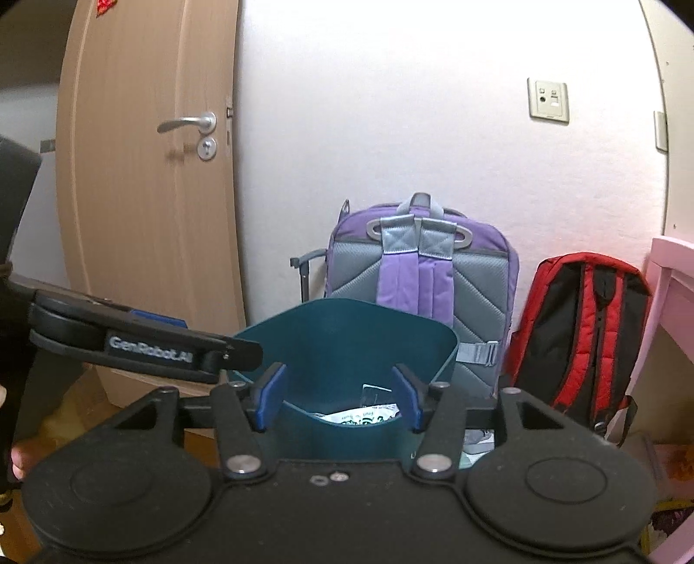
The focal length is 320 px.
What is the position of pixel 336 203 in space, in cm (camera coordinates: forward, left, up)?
(68.3, 1.4, 19.9)

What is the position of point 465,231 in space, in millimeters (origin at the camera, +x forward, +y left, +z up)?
(407, -165, 85)

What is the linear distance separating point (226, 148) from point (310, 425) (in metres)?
0.64

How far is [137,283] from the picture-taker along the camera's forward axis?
0.82 meters

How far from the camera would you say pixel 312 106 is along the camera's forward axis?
0.62m

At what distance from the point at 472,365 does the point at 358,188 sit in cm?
41.7

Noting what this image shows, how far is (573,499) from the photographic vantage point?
3.7 cm

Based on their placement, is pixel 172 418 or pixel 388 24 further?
pixel 388 24

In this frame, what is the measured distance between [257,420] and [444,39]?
2.278 feet

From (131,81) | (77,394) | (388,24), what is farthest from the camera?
(77,394)

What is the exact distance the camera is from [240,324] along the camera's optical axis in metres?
0.81

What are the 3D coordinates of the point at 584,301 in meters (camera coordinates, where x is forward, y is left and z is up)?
(0.453, -0.427, -0.012)

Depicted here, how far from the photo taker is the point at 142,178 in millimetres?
697

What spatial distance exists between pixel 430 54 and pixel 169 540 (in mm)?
712

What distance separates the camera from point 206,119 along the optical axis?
1.969 ft

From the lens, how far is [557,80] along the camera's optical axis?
0.40 meters

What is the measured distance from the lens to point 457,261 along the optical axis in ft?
1.38

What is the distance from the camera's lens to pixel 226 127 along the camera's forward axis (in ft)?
2.06

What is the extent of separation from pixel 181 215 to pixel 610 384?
3.308 ft

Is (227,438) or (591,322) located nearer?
(227,438)

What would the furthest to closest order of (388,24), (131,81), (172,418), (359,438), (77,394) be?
(77,394) → (131,81) → (388,24) → (359,438) → (172,418)

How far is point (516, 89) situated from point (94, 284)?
1289 mm

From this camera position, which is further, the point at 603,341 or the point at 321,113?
the point at 321,113
